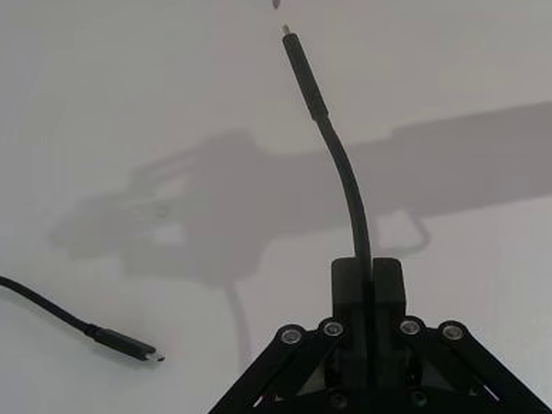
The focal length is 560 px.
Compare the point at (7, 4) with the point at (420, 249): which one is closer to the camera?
The point at (420, 249).
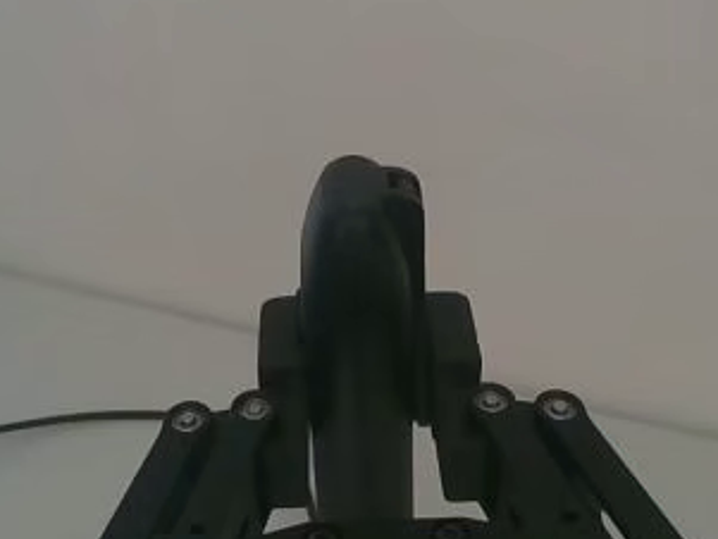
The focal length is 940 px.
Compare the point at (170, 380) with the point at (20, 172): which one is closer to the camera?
The point at (170, 380).
